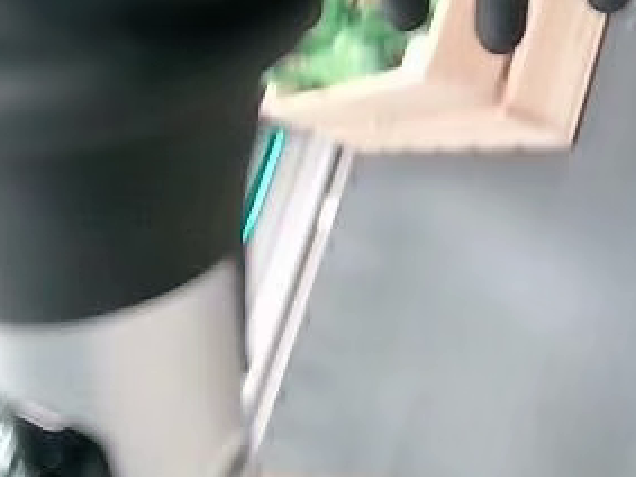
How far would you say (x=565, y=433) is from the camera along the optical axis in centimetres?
29.6

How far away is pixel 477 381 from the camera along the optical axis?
1.190 feet

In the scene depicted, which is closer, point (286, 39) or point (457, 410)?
point (286, 39)

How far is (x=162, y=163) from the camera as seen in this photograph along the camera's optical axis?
0.205ft

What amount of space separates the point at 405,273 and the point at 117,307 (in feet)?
1.32

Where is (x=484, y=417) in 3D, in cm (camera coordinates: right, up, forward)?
(8.2, -8.8, 34.9)

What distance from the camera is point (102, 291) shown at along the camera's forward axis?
68 mm

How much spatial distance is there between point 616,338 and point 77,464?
254 mm

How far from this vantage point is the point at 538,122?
1.074 feet

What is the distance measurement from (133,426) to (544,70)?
0.964 feet

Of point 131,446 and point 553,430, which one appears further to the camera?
point 553,430

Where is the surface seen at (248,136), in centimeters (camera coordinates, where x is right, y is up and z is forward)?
(-0.6, 1.0, 6.7)

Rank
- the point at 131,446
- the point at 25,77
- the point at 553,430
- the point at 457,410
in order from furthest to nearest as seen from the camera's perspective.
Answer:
1. the point at 457,410
2. the point at 553,430
3. the point at 131,446
4. the point at 25,77

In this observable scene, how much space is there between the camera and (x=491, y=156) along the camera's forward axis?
0.41 m

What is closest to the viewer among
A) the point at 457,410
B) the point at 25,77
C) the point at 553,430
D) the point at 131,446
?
the point at 25,77

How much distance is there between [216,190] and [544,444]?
0.912ft

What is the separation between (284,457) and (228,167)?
0.54 metres

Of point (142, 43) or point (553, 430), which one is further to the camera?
point (553, 430)

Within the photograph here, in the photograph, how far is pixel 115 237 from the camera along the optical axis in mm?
65

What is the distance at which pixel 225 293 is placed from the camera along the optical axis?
0.250ft

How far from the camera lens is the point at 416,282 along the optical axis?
0.45 m

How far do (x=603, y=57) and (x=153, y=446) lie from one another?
0.33 meters

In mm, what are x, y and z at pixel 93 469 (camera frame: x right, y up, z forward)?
(-23, -24, 81)
